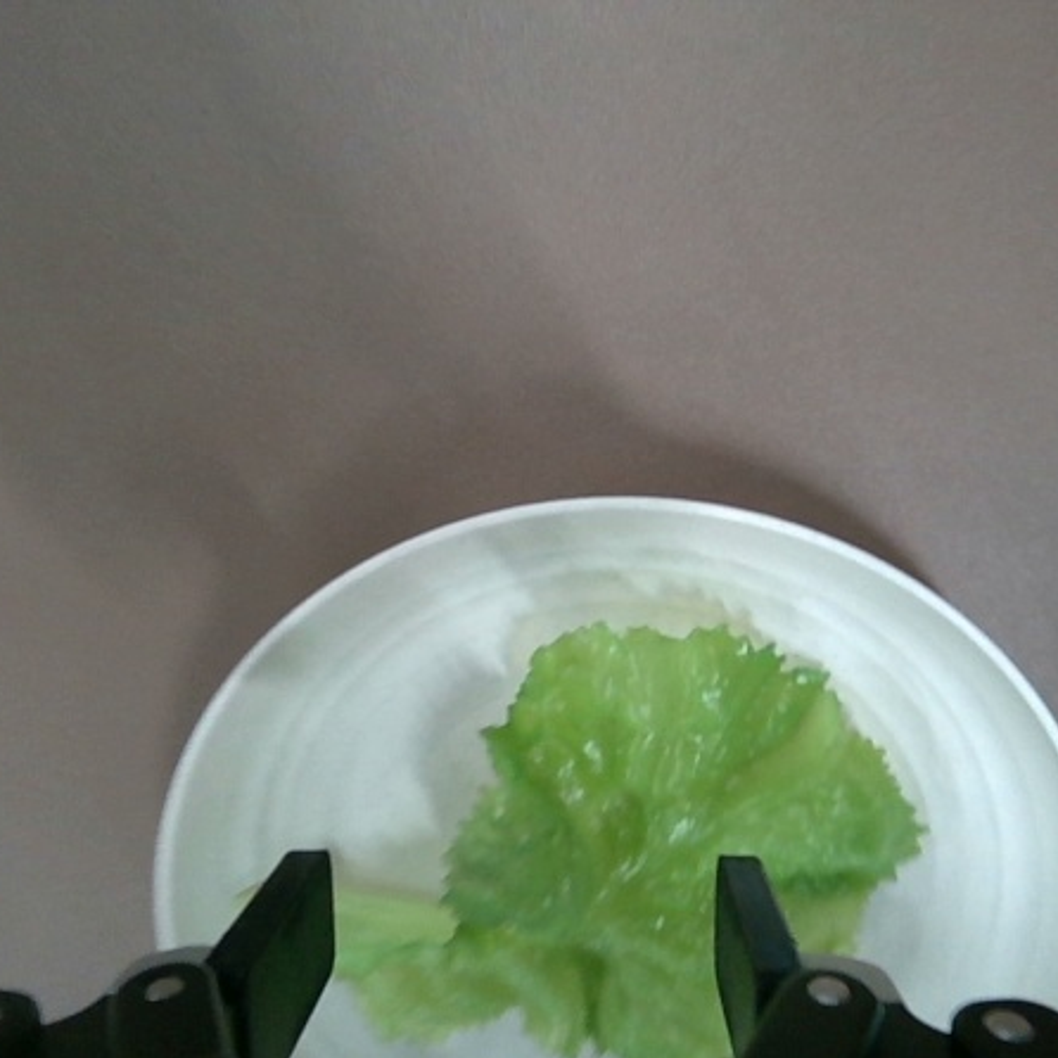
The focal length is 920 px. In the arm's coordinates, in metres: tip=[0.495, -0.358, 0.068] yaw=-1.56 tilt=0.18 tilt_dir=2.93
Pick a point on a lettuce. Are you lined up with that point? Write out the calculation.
Lettuce: pixel (653, 753)
Where the gripper would land: (544, 785)
Offset right in the picture ~ 0.026 m
Offset up in the picture ~ 0.009 m
Picture right, in the arm's axes = (cos(yaw), sin(yaw)) = (cos(-1.56), sin(-1.56)) = (0.011, -1.000)
Picture up, in the arm's axes = (-sin(yaw), cos(yaw)) = (1.000, 0.011)
Move = offset right * picture right + offset up * picture up = 0.026 * (0.011, -1.000) + 0.009 * (1.000, 0.011) = (0.009, -0.026) m
Target = tip + move = (0.495, -0.358) + (0.009, -0.026) = (0.504, -0.384) m
Distance to move = sqrt(0.009**2 + (-0.026)**2) = 0.028 m
Lined up (within 0.02 m)? 0.028 >= 0.02, so no
